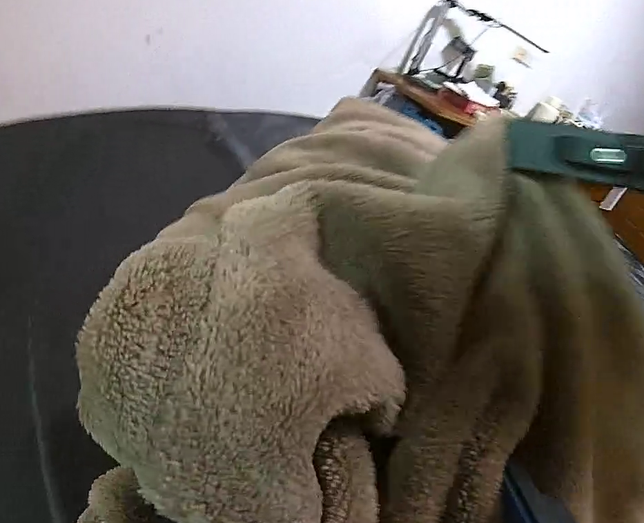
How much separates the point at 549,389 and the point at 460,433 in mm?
27

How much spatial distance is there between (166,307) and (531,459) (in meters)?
0.090

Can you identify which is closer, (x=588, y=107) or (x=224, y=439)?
(x=224, y=439)

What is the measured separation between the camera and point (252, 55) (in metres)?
1.228

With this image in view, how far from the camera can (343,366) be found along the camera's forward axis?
0.264ft

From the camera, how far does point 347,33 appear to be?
4.321ft

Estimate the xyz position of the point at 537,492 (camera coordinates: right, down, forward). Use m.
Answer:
(0.047, 0.049, 0.072)

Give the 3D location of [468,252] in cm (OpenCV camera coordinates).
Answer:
(3.6, -0.3, 9.9)

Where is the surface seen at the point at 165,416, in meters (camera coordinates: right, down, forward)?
(-0.030, 0.027, 0.071)

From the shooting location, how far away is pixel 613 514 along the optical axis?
0.074m

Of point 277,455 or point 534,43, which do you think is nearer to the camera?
point 277,455

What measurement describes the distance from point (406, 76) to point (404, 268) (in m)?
1.602

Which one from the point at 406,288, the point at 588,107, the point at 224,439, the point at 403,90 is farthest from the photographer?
the point at 588,107

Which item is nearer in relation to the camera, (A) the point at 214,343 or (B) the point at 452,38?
(A) the point at 214,343

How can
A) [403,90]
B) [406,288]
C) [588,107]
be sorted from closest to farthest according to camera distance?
[406,288]
[403,90]
[588,107]

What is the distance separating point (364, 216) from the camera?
0.102 meters

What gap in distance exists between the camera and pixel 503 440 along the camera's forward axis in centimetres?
8.1

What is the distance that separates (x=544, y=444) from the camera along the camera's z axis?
84 millimetres

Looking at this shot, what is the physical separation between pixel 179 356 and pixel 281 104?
4.758ft

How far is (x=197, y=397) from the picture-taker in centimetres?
7.2

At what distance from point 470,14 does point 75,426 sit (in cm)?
182.1

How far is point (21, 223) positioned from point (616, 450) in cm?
28.7

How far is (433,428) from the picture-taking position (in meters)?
0.083
